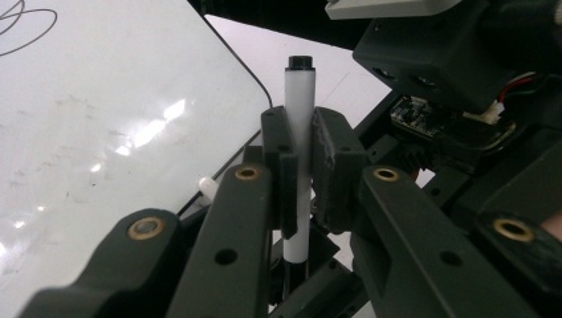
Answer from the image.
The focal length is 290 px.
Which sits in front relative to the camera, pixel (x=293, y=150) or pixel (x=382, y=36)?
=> Pixel (x=293, y=150), I think.
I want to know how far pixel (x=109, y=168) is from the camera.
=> Roughly 185 millimetres.
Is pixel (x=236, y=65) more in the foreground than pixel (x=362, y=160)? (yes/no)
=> No.
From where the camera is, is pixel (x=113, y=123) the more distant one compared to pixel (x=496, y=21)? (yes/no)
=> Yes.
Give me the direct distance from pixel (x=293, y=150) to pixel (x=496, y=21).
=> approx 68 millimetres
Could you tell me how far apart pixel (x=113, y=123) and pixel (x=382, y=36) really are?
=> About 175 millimetres.
